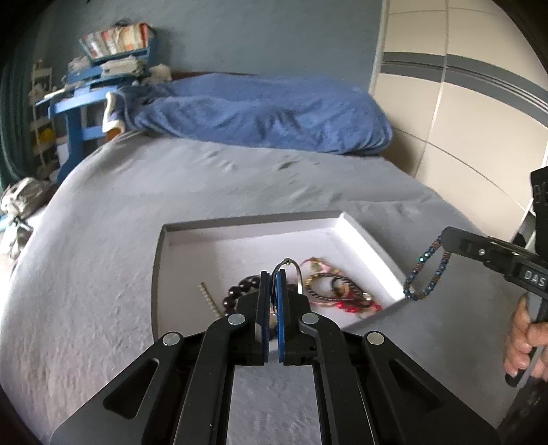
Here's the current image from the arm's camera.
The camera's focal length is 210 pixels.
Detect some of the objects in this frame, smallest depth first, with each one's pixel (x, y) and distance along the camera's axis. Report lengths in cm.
black beaded bracelet: [249, 283], 22.9 cm
black beaded bracelet: [367, 300], 23.9 cm
white box: [218, 253], 27.9 cm
blue blanket: [319, 115], 89.0 cm

